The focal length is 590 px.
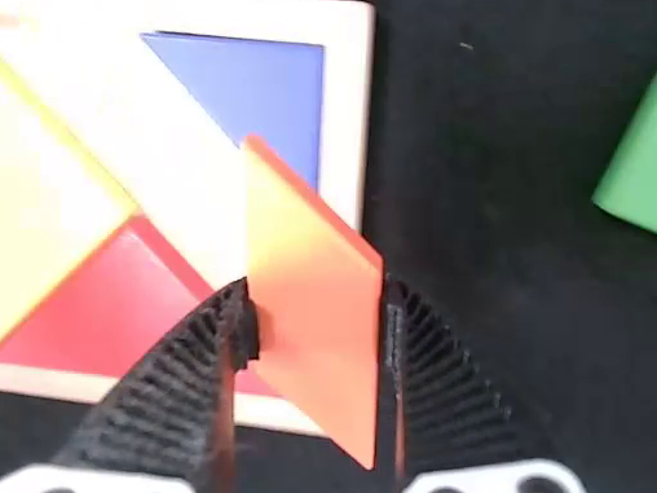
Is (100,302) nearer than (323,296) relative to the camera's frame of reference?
No

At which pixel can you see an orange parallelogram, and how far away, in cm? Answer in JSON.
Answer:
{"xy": [309, 294], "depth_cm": 12.4}

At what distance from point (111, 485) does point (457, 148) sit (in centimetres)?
11.3

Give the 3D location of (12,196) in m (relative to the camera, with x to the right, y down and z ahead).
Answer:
(-0.089, -0.014, 0.167)

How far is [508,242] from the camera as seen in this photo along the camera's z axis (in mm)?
159

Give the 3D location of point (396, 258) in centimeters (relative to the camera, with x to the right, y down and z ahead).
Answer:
(1.9, 0.3, 16.5)

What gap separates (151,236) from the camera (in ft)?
0.549

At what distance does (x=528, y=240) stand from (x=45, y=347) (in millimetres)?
145

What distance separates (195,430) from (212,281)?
83 mm

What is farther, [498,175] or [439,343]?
[498,175]

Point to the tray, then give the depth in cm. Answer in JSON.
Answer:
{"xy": [349, 114], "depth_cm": 14.7}

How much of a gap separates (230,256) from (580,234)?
0.315 feet

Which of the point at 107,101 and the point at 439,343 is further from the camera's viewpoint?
the point at 107,101

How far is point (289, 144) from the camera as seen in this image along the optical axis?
0.152m

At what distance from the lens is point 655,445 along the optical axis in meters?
0.172

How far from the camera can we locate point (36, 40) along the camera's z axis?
0.512 ft

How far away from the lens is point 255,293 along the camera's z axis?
12.7 cm

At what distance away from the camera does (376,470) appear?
0.185 meters

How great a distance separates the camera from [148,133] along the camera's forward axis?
160 mm
